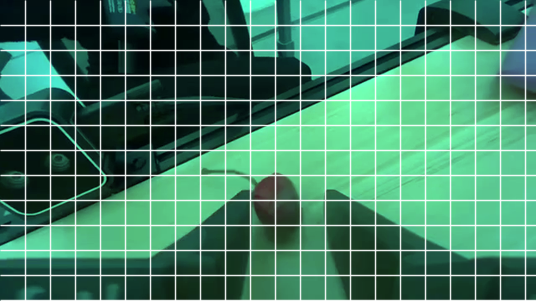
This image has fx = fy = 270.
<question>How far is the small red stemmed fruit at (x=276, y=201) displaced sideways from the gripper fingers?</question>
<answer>Left by 0.007 metres.</answer>
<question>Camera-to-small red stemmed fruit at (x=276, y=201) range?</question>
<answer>Around 0.104 metres.</answer>
